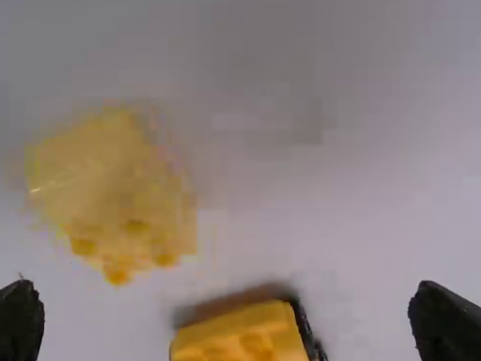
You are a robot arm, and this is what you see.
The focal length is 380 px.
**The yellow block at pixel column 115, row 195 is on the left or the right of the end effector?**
Left

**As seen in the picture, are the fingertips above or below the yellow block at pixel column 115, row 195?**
Below

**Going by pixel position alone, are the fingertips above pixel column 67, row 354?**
Yes

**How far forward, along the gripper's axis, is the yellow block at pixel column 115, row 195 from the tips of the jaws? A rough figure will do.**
2 cm

